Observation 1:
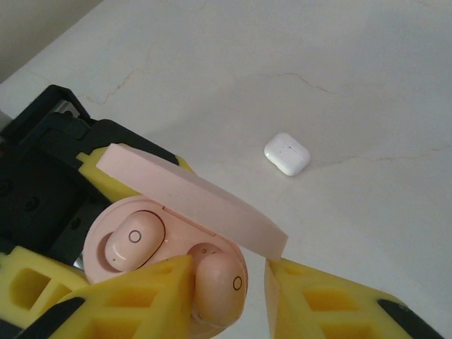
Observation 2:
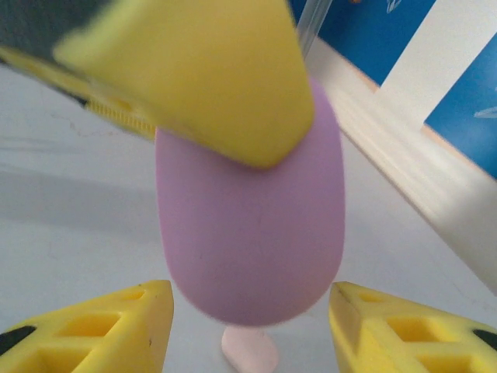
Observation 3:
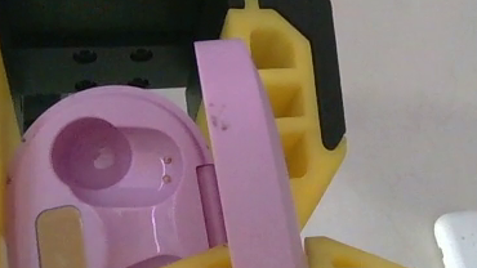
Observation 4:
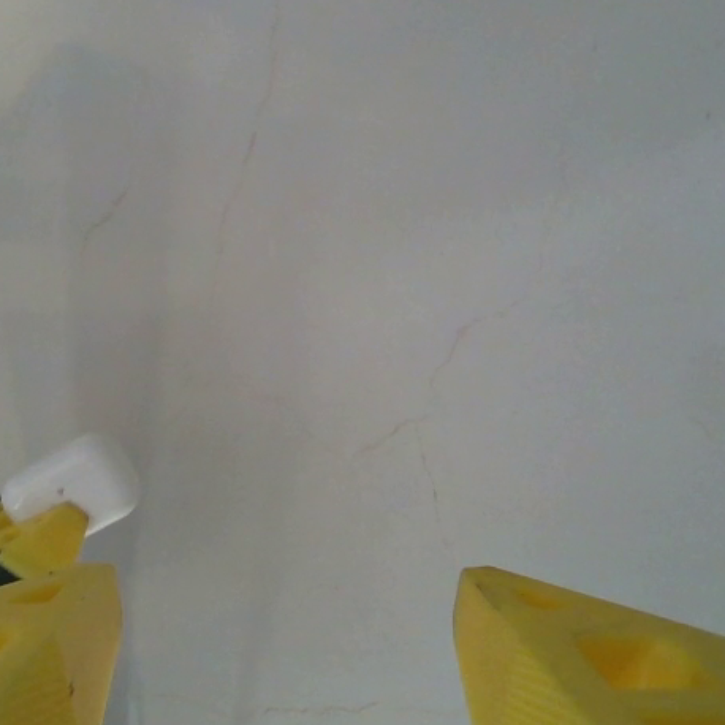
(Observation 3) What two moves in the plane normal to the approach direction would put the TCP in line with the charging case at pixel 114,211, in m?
I'd say 0.033 m to the left and 0.006 m up.
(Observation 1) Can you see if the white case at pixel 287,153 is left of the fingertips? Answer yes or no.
no
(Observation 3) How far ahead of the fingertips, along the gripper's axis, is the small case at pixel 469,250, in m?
Around 0.212 m forward.
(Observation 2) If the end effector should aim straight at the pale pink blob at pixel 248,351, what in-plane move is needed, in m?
Jog 0.000 m to the left and 0.222 m down.
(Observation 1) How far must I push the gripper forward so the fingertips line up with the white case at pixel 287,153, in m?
0.274 m or so.
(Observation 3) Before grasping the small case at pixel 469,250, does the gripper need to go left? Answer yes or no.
no
